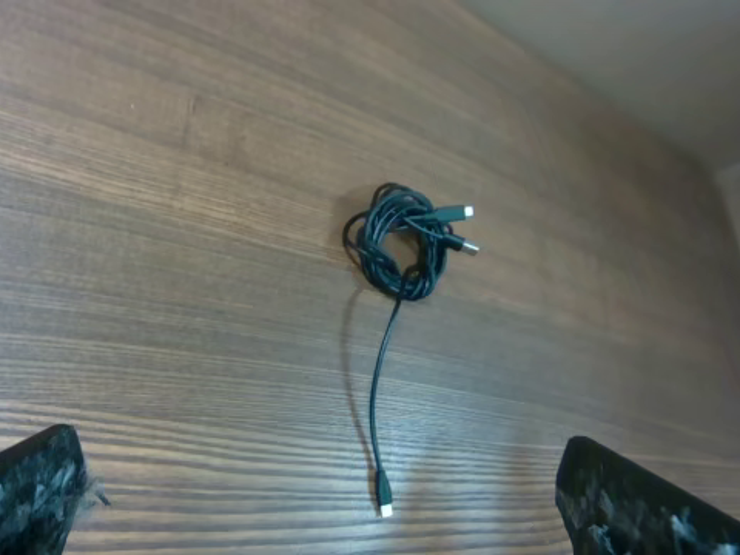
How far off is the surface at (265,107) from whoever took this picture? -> 37.5 cm, roughly.
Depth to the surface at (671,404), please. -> The depth is 59.6 cm.
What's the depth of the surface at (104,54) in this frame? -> 30.6 cm or so.
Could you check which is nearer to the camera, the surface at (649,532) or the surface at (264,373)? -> The surface at (649,532) is closer to the camera.
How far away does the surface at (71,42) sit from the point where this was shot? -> Roughly 29.6 cm from the viewpoint.
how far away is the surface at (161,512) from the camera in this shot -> Approximately 24.6 cm.
